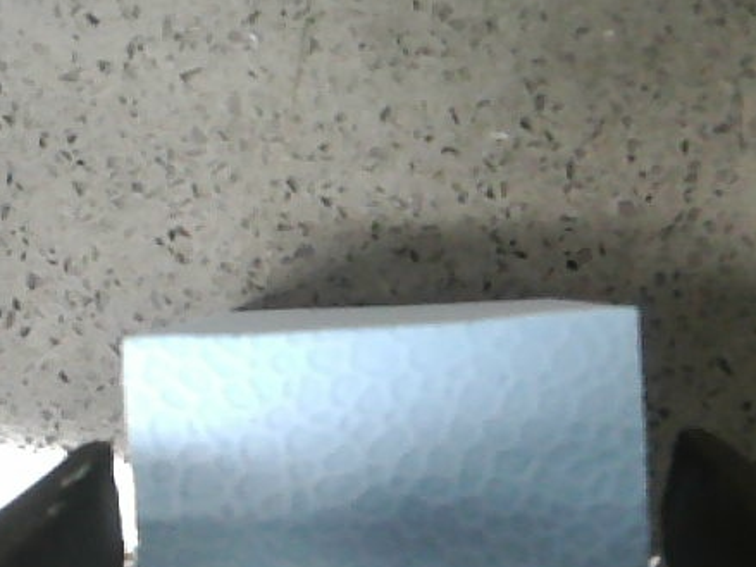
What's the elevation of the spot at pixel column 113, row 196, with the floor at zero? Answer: around 0 cm
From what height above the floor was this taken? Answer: around 16 cm
